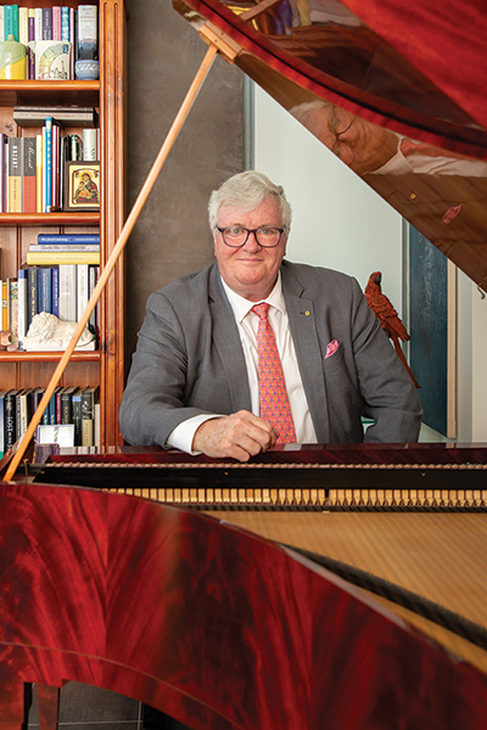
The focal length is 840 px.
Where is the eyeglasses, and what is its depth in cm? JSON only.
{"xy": [242, 236], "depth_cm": 181.0}
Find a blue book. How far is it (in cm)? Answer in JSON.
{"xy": [49, 164], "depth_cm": 220.8}
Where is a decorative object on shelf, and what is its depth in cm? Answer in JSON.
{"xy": [54, 335], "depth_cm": 220.2}
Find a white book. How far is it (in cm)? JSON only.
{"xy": [22, 303], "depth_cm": 222.4}
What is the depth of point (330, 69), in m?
1.273
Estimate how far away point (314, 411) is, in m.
1.787
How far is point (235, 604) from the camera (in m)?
1.130
